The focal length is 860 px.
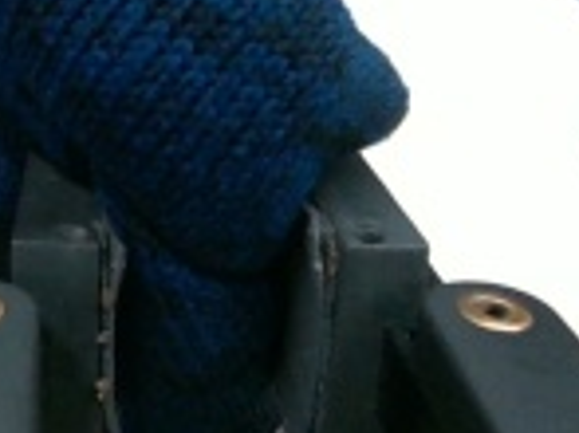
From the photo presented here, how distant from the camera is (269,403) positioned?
9.7cm

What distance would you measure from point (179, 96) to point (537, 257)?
10.56 inches

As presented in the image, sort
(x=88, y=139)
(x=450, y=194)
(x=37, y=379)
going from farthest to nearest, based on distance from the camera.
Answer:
(x=450, y=194) → (x=88, y=139) → (x=37, y=379)

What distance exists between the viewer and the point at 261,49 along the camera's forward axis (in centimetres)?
8.3

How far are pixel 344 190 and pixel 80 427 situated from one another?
0.035 meters

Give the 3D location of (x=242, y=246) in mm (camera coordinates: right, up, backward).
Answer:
(-5, -3, -88)

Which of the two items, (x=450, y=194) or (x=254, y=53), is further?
(x=450, y=194)

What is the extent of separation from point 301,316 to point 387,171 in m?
0.246

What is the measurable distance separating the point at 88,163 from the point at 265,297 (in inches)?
0.92

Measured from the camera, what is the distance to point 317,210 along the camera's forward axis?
0.088 meters

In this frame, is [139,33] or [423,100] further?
[423,100]

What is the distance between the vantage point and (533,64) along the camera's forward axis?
40.2 centimetres

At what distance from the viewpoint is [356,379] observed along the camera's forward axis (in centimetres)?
8.5

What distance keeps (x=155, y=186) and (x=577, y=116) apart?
33.3 cm

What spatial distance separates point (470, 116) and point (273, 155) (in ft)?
0.954

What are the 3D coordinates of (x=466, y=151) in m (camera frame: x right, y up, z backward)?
(0.066, 0.026, -0.352)

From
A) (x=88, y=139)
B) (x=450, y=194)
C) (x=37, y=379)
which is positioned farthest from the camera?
(x=450, y=194)

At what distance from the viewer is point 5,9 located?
0.082m

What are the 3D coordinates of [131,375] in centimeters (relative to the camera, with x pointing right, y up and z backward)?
(-1.7, -1.7, -9.4)

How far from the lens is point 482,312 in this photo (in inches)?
3.08

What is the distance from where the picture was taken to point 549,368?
0.233 feet

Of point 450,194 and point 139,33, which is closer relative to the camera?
point 139,33

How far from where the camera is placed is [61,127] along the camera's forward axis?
3.35 inches
